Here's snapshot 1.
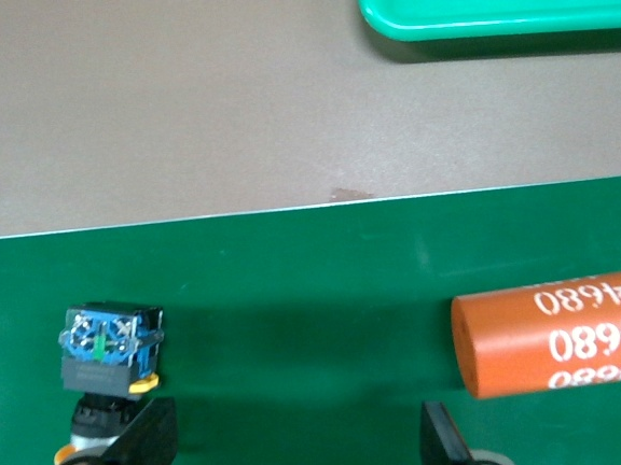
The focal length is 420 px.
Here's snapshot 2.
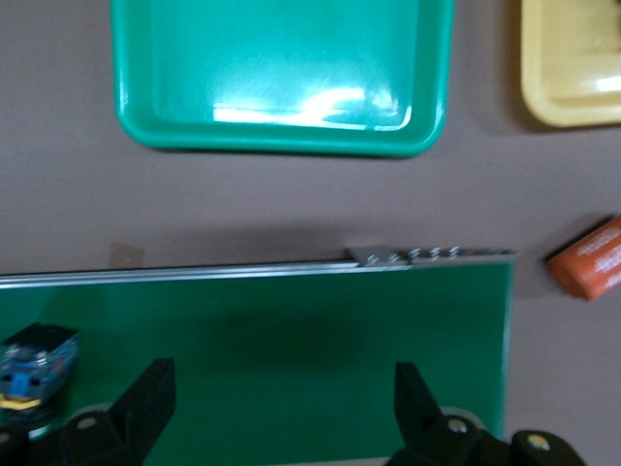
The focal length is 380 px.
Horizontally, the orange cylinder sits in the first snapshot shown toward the right.
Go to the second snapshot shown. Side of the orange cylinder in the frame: right.
